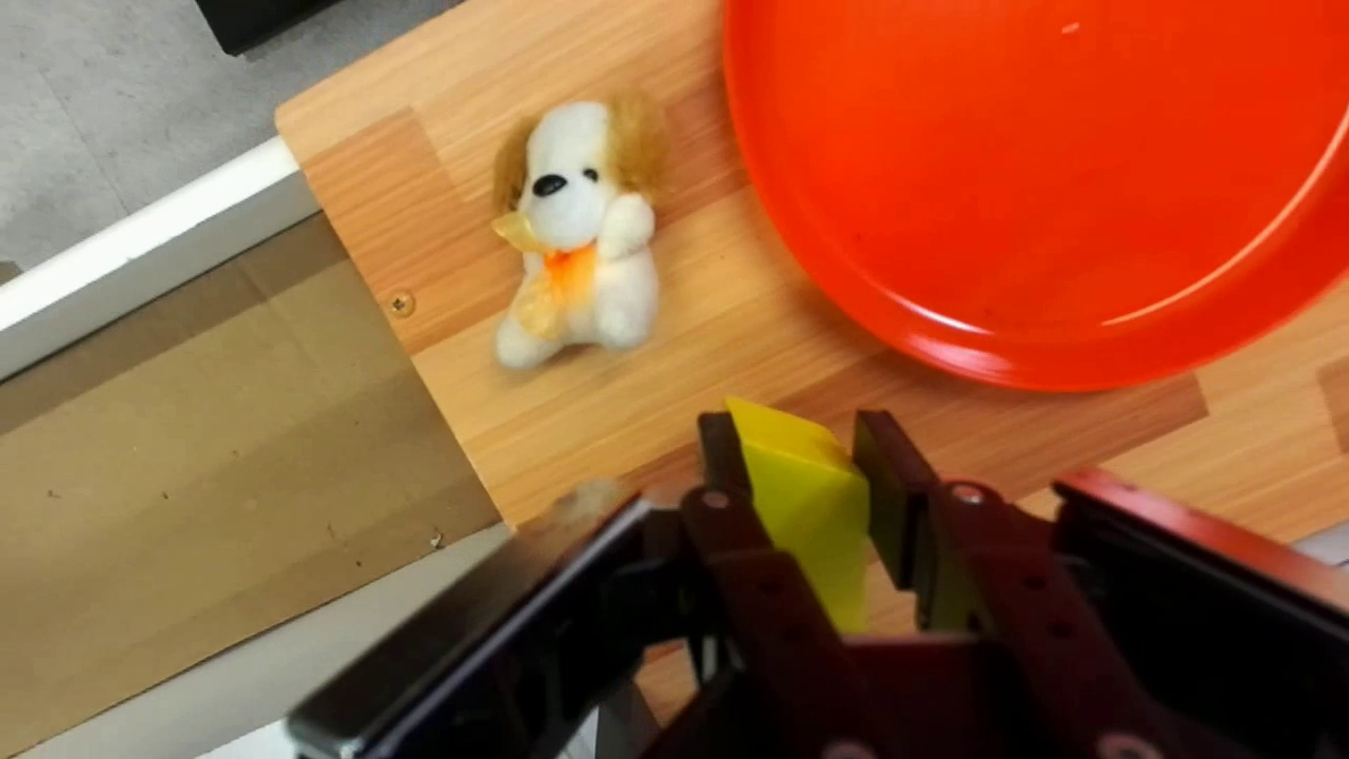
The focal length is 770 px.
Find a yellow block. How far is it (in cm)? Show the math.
Position in the image: (813, 491)
Endpoints: (741, 399), (863, 573)
Size in pixels = √((863 − 741)² + (573 − 399)²) = 213 px
Real size ≈ 4.4 cm
Distance from the camera = focal length × real size ÷ size in pixels = 770 × 4.4 ÷ 213 = 15.9 cm
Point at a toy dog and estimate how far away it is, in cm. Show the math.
Position in the image: (583, 156)
Endpoints: (580, 102), (580, 343)
Size in pixels = 343 − 102 = 241 px
Real size ≈ 5.8 cm
Distance from the camera = focal length × real size ÷ size in pixels = 770 × 5.8 ÷ 241 = 18.5 cm
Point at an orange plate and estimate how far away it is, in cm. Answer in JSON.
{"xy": [1051, 177], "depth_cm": 18.9}
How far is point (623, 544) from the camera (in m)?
0.113
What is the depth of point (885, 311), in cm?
19.8
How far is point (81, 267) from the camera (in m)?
0.236
